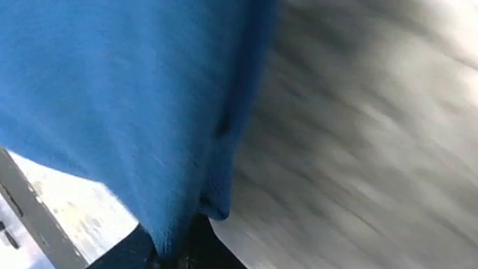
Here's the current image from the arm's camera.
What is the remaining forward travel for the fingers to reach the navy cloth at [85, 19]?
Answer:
Projected onto the approach axis, the distance from the fingertips to the navy cloth at [85, 19] comes to 1.1 centimeters.
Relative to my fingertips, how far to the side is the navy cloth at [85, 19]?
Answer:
Measured left/right from the fingertips, the navy cloth at [85, 19] sits 2.1 centimeters to the left.
